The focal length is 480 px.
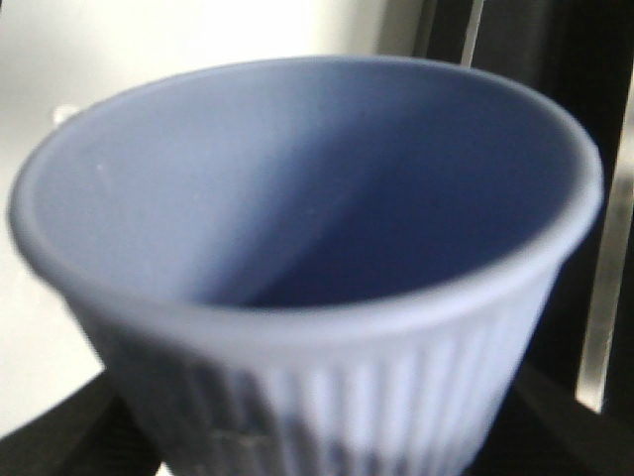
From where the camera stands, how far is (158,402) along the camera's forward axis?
0.06 meters

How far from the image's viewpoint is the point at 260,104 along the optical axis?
11.0cm

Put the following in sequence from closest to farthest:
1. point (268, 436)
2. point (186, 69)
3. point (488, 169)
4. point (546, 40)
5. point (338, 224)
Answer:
1. point (268, 436)
2. point (488, 169)
3. point (338, 224)
4. point (546, 40)
5. point (186, 69)

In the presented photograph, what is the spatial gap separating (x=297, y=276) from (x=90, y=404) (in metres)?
0.07

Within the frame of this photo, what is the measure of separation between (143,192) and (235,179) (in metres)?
0.02

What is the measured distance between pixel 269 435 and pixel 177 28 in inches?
14.10

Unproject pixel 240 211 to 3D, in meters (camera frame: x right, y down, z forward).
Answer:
(-0.020, -0.004, 0.118)

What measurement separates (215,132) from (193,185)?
13mm

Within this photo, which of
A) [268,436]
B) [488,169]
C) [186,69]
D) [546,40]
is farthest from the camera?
[186,69]

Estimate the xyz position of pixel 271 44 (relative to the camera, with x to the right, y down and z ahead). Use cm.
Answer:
(-3.6, -13.7, 36.3)

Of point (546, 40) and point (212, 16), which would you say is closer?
point (546, 40)

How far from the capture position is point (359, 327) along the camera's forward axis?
4.9 cm

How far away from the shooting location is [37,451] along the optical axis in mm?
65

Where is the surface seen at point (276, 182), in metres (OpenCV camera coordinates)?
(-0.011, -0.011, 0.120)

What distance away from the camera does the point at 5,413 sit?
348mm

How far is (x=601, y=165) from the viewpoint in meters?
0.30

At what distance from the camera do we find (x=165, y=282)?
0.11 meters

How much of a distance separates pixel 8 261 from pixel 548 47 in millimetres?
402

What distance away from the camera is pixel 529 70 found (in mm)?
324

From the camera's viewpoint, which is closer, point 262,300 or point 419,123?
point 419,123

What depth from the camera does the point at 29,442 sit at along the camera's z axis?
0.219 feet

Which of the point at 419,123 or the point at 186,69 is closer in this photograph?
the point at 419,123

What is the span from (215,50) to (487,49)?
191 mm
